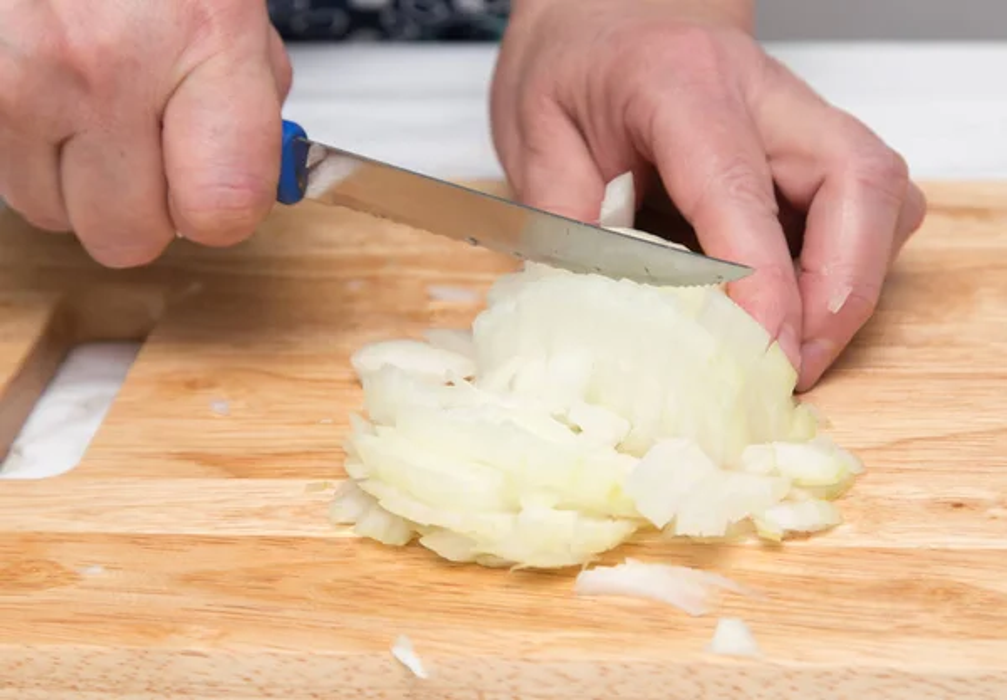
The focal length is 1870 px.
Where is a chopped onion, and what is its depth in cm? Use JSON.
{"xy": [584, 423], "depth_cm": 41.1}
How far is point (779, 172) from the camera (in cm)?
47.6
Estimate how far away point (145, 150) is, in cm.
43.9
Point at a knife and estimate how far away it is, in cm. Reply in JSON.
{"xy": [482, 219], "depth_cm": 45.3}
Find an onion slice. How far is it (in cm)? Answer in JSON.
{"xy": [658, 585], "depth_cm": 39.0}
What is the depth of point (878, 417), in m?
0.444
